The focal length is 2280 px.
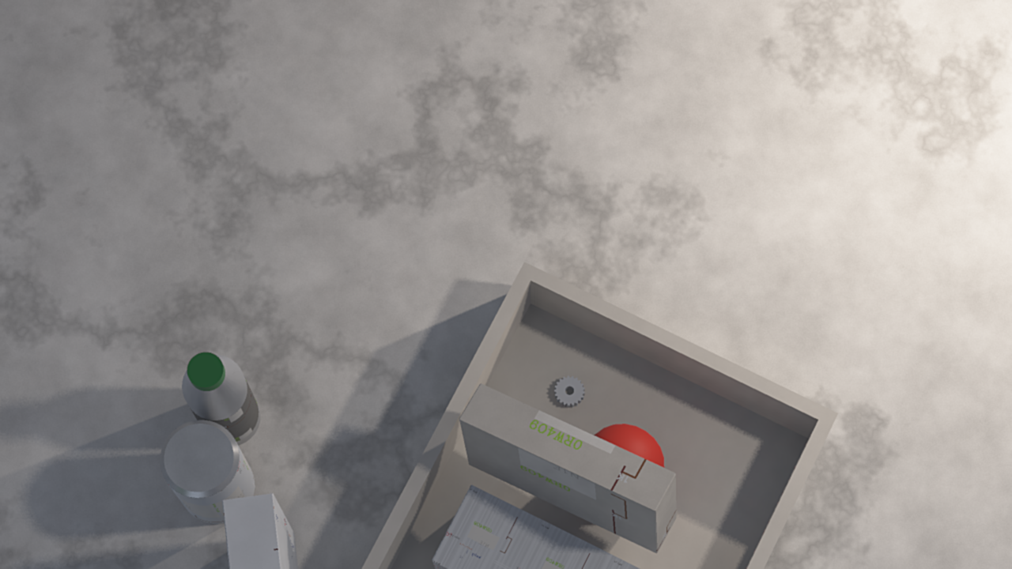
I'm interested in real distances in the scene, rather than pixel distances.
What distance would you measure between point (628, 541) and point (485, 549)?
0.480 ft

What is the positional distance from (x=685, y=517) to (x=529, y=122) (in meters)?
0.393

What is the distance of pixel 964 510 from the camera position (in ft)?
6.532

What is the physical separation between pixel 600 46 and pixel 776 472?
0.433m

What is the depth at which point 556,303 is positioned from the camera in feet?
6.567

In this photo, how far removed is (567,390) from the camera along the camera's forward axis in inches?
79.60

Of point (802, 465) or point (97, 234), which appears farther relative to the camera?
point (97, 234)

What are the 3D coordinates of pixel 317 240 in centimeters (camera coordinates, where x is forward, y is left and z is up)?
(206.7, 17.1, 4.0)

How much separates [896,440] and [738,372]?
16.9cm

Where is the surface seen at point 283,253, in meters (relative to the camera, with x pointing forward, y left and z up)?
(2.064, 0.202, 0.028)

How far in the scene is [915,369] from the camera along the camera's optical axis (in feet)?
6.653

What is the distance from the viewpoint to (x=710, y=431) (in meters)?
2.010

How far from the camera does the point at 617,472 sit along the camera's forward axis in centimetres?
183.5

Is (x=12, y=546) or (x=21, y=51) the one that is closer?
(x=12, y=546)

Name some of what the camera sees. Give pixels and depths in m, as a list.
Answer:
- bottle (220, 395): 1.882 m
- box (569, 468): 1.840 m

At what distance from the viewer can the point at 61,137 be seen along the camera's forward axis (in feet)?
6.883

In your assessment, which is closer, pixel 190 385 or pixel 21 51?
pixel 190 385

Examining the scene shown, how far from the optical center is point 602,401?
201.9 cm
